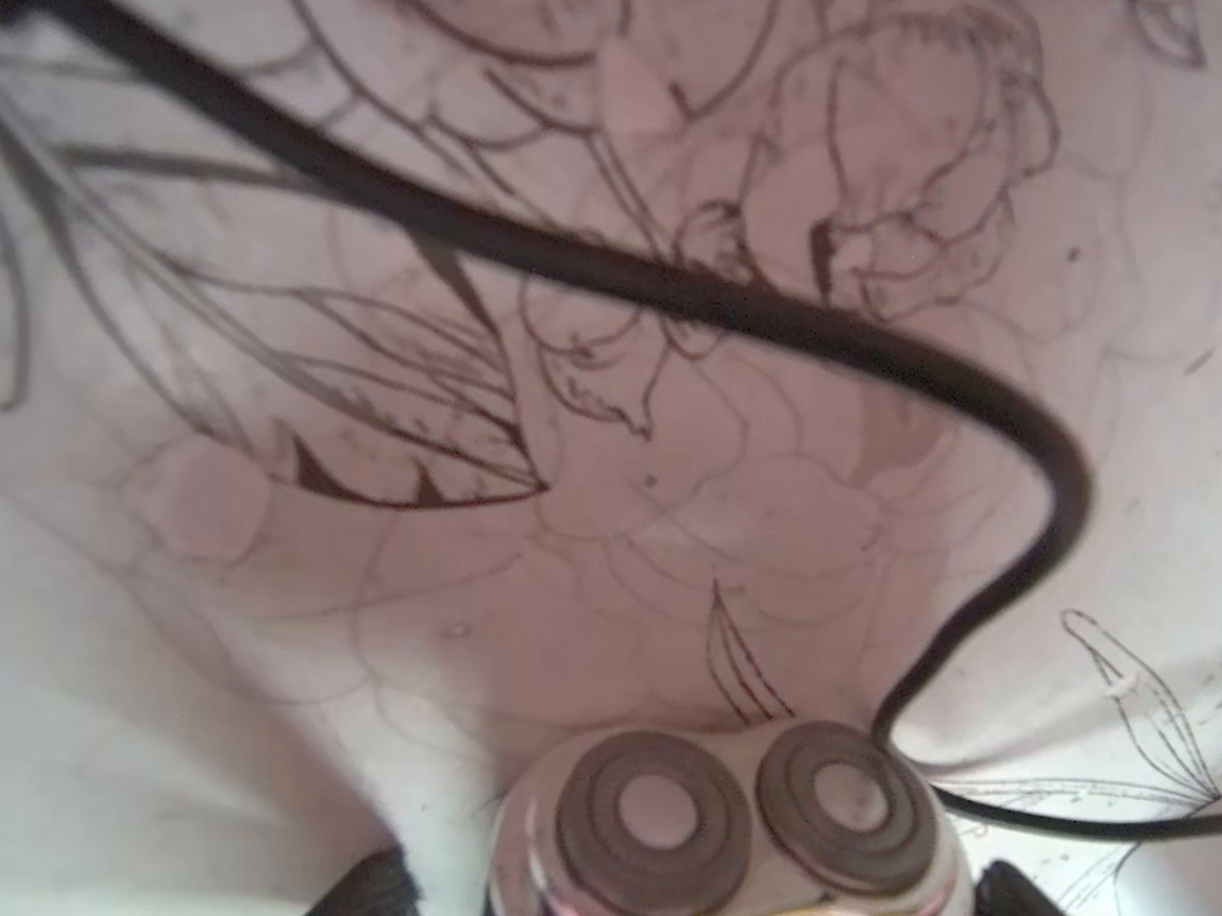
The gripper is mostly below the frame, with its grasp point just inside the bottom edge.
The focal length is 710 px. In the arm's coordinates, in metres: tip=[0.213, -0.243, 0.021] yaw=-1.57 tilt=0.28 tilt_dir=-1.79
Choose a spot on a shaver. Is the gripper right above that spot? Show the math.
Shaver: pixel (731, 829)
Going straight down, the gripper lands at: (693, 900)
Offset right in the picture ≈ 0.002 m
Offset up in the picture ≈ 0.024 m
Picture right, in the arm's axes = (cos(yaw), sin(yaw)) = (cos(-1.57), sin(-1.57)) = (0.001, -1.000)
Picture up, in the arm's axes = (-sin(yaw), cos(yaw)) = (1.000, 0.001)
Move = offset right * picture right + offset up * picture up = 0.002 * (0.001, -1.000) + 0.024 * (1.000, 0.001) = (0.024, -0.002) m
New position = tip + move = (0.213, -0.243) + (0.024, -0.002) = (0.237, -0.245) m
Distance to move = sqrt(0.024^2 + (-0.002)^2) = 0.024 m
Lined up (within 0.02 m)? 0.024 >= 0.02, so no
